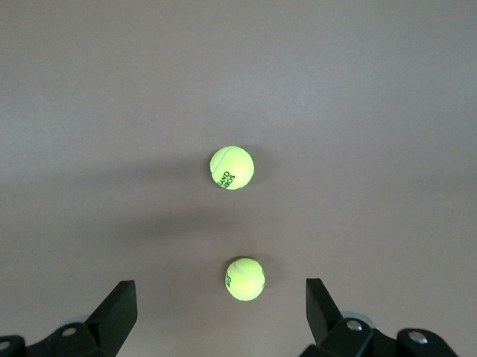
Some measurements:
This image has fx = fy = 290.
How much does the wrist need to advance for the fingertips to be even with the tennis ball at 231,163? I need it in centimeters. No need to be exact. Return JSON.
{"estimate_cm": 27}
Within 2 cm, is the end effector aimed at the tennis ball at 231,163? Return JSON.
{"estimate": false}
